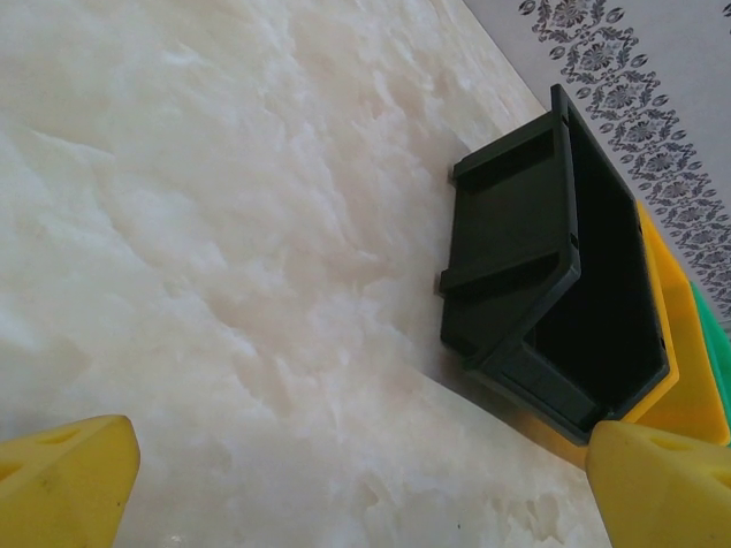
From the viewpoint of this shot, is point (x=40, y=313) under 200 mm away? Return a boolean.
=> true
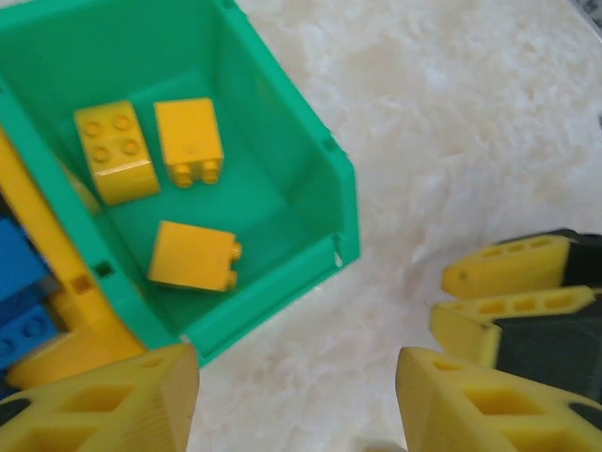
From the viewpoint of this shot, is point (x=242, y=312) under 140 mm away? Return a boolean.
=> false
